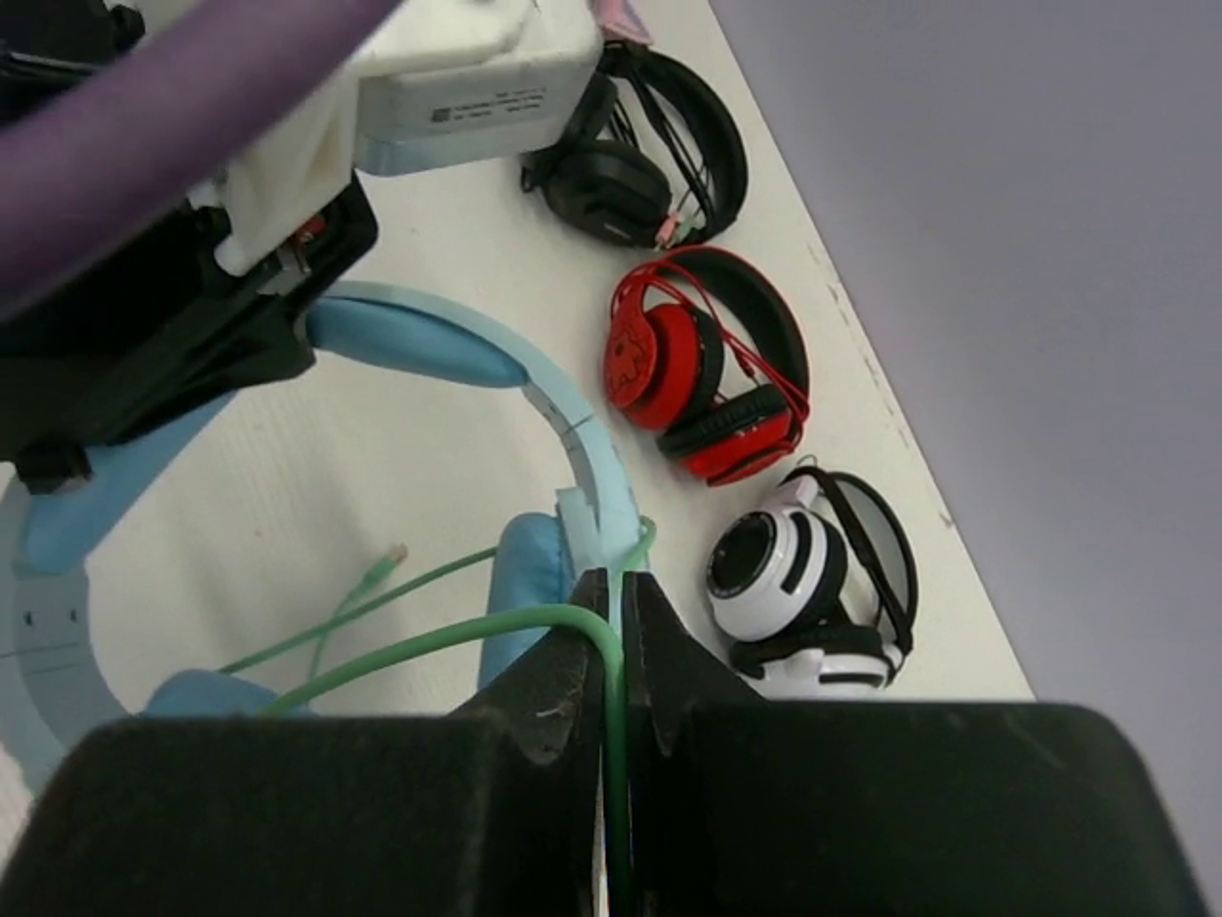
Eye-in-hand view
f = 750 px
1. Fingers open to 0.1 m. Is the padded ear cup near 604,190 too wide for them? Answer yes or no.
No
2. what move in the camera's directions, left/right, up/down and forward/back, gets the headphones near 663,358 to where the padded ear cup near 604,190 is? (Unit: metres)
left by 0.038 / up by 0.118 / forward by 0.028
